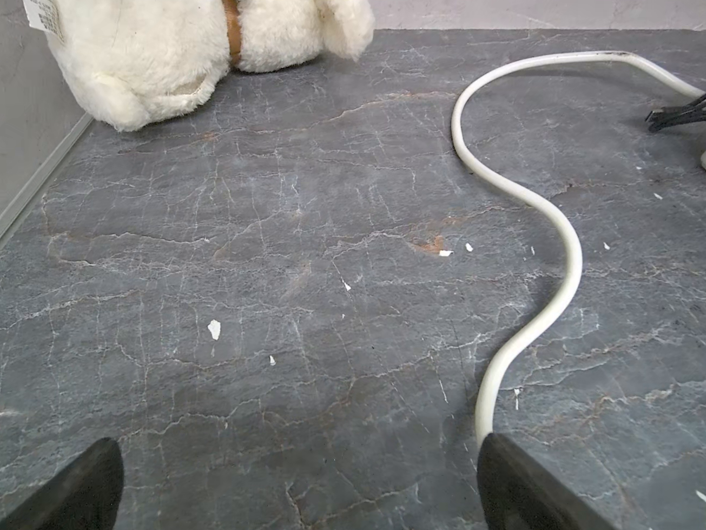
Q: Of the two, pixel <608, 486> and the white plush lamb at pixel <185, 33>, which one is farther back?
Options: the white plush lamb at pixel <185, 33> | pixel <608, 486>
A: the white plush lamb at pixel <185, 33>
Q: Compute the depth of pixel <274, 41> in camera coordinates.
Options: 277 millimeters | 74 millimeters | 114 millimeters | 178 millimeters
A: 277 millimeters
Q: What's the range from the camera to pixel <595, 317>?
Options: 194 millimeters | 388 millimeters | 97 millimeters | 775 millimeters
A: 194 millimeters
Q: How far back from the lens is pixel <470, 399>?
Options: 167 millimeters | 89 millimeters | 47 millimeters
A: 167 millimeters
Q: Along the viewing direction, how far away is pixel <357, 462>?
Options: 149 millimeters | 57 millimeters | 92 millimeters | 35 millimeters
A: 149 millimeters
Q: Quick sanity check: pixel <60, 236> more than 360 millimeters out from the camera?
Options: Yes | No
A: No
Q: Work out how far pixel <569, 215> is from the camera's viewpoint.
Options: 761 millimeters | 421 millimeters | 1375 millimeters | 233 millimeters
A: 233 millimeters
Q: What distance is there between pixel <60, 236> and the white plush lamb at pixel <185, 33>?
Options: 148 millimeters | 227 millimeters | 348 millimeters | 97 millimeters
A: 148 millimeters
